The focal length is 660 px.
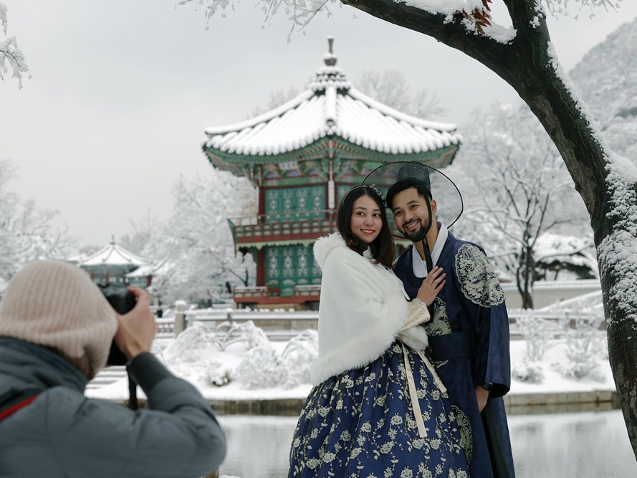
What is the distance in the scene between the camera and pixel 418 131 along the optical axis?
20151mm

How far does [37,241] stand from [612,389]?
3347cm

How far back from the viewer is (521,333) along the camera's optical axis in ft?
43.0

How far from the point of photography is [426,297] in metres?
3.17

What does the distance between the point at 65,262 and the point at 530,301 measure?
20901mm

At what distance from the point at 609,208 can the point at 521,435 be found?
503 centimetres

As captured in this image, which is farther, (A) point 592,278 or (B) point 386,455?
(A) point 592,278

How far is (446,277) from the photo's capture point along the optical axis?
325 centimetres

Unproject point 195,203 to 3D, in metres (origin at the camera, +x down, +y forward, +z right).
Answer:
(-1.45, 27.44, -5.05)

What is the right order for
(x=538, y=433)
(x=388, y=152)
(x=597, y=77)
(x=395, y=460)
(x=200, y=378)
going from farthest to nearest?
(x=597, y=77) > (x=388, y=152) > (x=200, y=378) > (x=538, y=433) > (x=395, y=460)

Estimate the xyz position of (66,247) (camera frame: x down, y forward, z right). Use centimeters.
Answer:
(50, 3900, -1469)

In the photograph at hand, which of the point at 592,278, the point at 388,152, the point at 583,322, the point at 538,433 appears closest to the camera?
the point at 538,433

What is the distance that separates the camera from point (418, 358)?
3133 millimetres

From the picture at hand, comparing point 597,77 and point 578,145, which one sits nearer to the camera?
point 578,145

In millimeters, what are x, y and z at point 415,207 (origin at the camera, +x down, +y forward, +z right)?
(-158, 3313, 487)

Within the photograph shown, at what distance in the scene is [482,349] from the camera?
3.12 meters

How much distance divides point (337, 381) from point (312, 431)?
26cm

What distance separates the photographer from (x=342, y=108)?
20508 mm

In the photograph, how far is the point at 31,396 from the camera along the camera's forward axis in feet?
4.05

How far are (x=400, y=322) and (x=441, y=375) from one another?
14.3 inches

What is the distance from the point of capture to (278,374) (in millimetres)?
10509

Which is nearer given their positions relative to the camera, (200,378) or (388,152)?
(200,378)

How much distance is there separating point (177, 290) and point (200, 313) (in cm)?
1294
